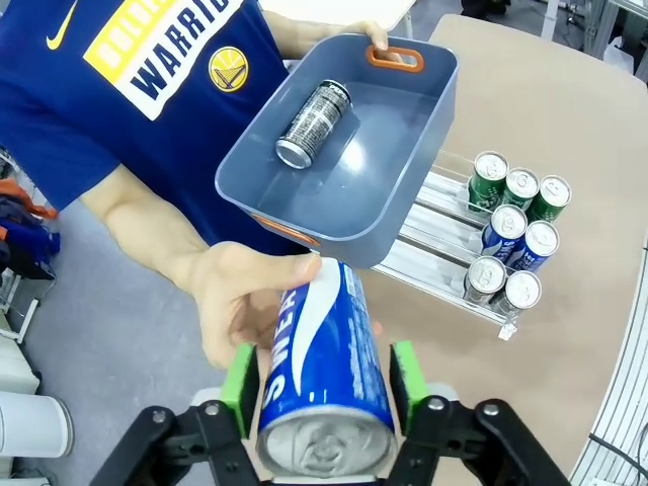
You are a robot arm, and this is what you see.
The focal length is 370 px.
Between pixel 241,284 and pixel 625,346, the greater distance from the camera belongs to pixel 625,346.
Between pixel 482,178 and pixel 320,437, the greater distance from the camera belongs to pixel 482,178.
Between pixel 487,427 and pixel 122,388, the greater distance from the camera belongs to pixel 122,388.
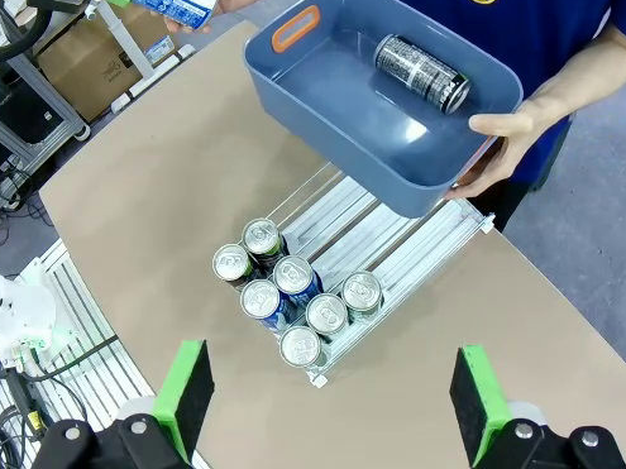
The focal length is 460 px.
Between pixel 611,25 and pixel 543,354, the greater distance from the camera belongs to pixel 543,354.
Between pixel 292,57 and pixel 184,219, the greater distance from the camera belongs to pixel 184,219.
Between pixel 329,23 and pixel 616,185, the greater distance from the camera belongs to pixel 616,185.
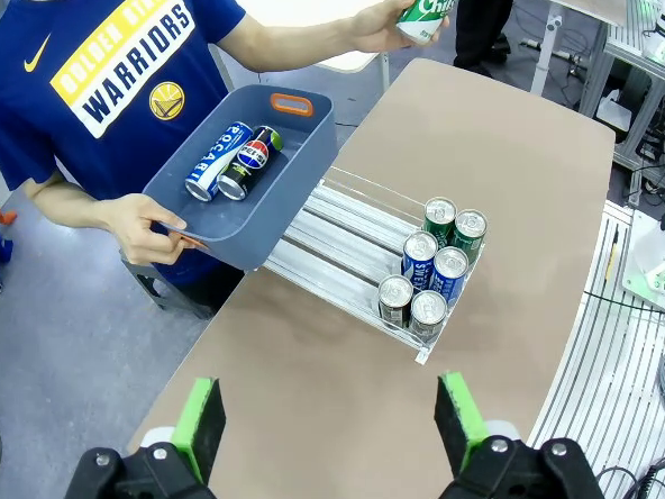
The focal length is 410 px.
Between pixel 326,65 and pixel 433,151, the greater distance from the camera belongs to pixel 326,65.
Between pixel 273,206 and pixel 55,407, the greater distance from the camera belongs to pixel 55,407.
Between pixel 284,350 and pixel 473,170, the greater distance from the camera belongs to pixel 473,170.
